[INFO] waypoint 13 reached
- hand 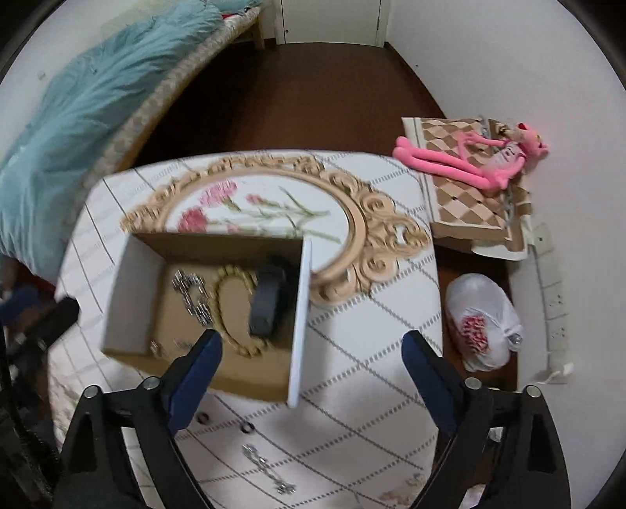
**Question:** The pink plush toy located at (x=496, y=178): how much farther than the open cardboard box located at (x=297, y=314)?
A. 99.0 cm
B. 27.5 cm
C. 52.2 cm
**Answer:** B

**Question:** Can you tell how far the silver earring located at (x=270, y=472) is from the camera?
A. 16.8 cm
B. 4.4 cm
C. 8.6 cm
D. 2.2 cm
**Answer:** A

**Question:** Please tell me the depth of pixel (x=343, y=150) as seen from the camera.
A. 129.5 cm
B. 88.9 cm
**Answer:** B

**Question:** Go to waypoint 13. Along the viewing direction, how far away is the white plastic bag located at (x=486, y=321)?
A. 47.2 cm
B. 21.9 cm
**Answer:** A

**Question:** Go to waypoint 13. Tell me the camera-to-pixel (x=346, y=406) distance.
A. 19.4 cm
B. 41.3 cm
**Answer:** A

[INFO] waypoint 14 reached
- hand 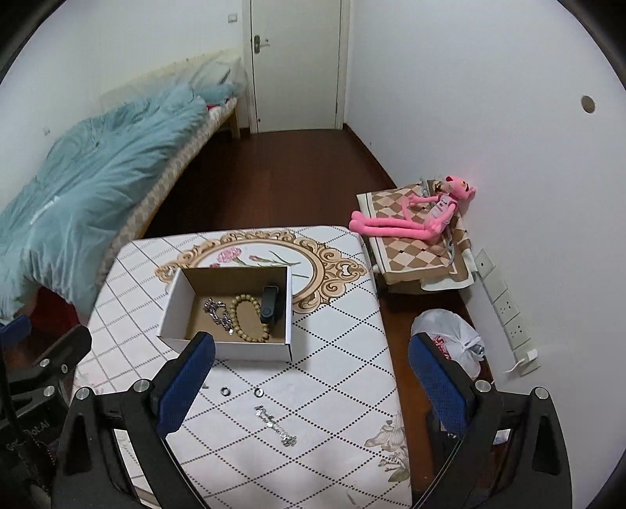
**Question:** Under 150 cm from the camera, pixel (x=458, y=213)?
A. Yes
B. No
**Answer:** A

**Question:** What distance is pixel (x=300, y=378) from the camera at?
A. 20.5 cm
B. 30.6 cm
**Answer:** B

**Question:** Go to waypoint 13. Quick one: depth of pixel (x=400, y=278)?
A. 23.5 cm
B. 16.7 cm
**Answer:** A

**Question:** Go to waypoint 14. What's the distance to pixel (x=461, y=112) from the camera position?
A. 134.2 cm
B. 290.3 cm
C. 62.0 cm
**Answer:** C

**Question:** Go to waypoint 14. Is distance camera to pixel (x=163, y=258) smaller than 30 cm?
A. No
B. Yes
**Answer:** A

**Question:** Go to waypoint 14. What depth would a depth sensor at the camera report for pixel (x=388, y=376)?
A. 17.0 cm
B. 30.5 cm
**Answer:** B

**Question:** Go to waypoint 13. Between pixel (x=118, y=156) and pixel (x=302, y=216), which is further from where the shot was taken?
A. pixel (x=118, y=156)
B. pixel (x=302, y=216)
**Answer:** A

